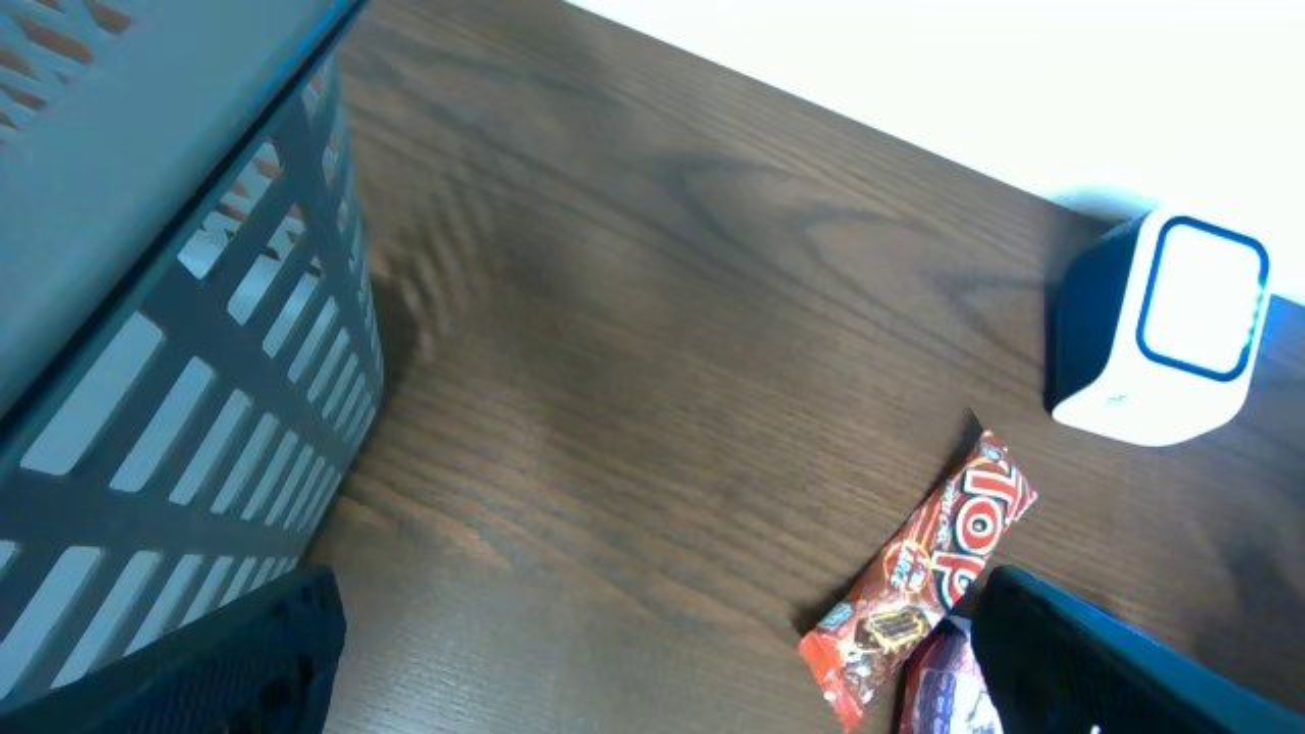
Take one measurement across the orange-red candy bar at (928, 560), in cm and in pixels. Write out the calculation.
Real size ≈ 16.3 cm
Edge pixels: (823, 690), (1010, 461)
Size in pixels = √((1010 − 823)² + (690 − 461)²) = 296 px
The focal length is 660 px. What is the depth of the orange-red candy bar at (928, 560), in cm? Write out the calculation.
Depth = focal length × real size ÷ size in pixels = 660 × 16.3 ÷ 296 = 36.3 cm
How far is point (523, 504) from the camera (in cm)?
33.3
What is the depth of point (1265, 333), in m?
0.488
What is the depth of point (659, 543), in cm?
34.3
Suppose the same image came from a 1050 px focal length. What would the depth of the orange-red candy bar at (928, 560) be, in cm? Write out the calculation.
Depth = focal length × real size ÷ size in pixels = 1050 × 16.3 ÷ 296 = 57.8 cm
